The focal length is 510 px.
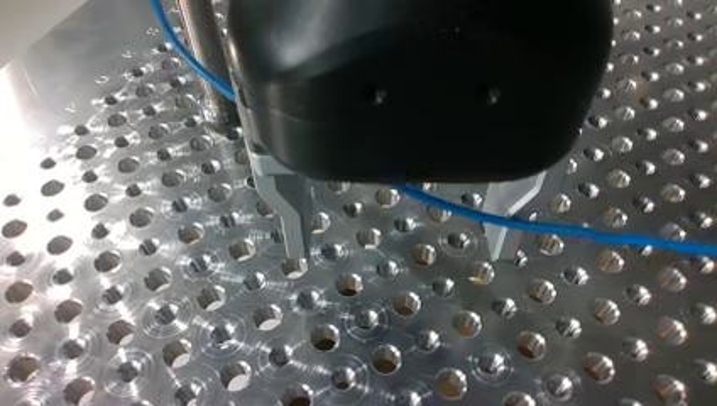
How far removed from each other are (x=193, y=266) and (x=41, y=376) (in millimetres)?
54

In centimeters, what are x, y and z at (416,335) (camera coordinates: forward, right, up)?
(16.1, 1.6, -3.7)

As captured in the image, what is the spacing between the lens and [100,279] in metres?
0.17

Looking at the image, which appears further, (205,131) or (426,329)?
(205,131)

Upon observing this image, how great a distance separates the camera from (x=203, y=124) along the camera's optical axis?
21.7cm

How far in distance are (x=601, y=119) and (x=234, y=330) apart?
0.17 m

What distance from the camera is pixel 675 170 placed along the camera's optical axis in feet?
0.67

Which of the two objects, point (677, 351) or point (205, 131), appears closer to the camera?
point (677, 351)

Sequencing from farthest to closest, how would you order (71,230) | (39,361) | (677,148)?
(677,148), (71,230), (39,361)

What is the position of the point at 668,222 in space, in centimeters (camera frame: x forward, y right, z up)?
(18.8, 11.1, -0.1)

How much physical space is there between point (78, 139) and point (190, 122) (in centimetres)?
4.5

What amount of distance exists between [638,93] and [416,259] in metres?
0.13

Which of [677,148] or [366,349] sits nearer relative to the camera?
[366,349]

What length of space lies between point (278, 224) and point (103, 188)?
70 mm

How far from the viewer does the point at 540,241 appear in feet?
0.60

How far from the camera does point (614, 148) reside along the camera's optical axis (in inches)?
8.30

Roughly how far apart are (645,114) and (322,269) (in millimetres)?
156

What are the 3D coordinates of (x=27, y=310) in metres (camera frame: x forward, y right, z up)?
(0.166, -0.108, -0.029)

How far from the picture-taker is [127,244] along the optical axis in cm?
18.1

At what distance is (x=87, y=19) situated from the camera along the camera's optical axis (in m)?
0.26

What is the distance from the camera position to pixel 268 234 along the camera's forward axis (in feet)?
0.60

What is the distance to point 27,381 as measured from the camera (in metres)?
0.15

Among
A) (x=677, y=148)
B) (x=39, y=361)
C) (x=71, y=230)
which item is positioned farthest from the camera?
(x=677, y=148)
